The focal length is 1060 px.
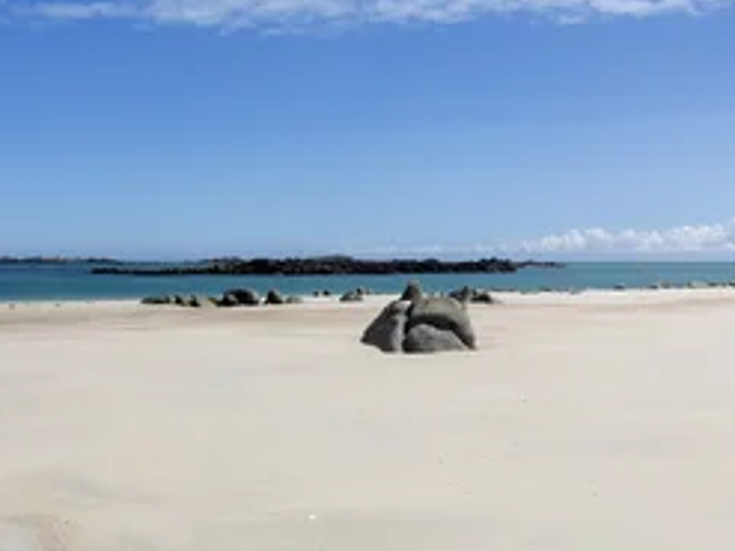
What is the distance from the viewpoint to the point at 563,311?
3039 centimetres

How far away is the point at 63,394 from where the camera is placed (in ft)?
41.5

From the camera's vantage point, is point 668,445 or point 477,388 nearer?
point 668,445

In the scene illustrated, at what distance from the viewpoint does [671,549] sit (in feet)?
20.7

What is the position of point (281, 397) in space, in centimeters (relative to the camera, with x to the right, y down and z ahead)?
(-101, 143, 1228)

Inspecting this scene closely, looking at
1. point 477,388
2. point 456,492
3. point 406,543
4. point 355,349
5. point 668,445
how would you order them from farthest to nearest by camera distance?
1. point 355,349
2. point 477,388
3. point 668,445
4. point 456,492
5. point 406,543

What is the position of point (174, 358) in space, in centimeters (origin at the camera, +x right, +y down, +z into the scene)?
(-311, 135, 1689)

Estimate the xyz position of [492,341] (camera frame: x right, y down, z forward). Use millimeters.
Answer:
(2217, 1195, 19136)

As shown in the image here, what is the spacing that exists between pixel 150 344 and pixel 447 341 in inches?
239

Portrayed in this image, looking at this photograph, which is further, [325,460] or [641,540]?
[325,460]

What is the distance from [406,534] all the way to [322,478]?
5.41ft

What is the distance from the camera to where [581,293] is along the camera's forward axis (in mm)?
50241

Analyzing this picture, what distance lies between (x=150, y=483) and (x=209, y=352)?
388 inches

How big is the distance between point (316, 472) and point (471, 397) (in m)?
4.06

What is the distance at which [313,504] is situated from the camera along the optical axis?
291 inches

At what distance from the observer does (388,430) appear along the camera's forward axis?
10111mm

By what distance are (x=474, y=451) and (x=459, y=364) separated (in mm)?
6274

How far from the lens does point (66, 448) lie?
30.7 ft

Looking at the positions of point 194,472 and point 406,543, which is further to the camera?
point 194,472

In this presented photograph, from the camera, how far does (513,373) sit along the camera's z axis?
1421cm

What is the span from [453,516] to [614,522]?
3.36 ft

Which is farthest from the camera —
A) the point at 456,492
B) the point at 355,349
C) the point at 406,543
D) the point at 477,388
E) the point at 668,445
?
the point at 355,349

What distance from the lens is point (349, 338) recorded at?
20462 mm
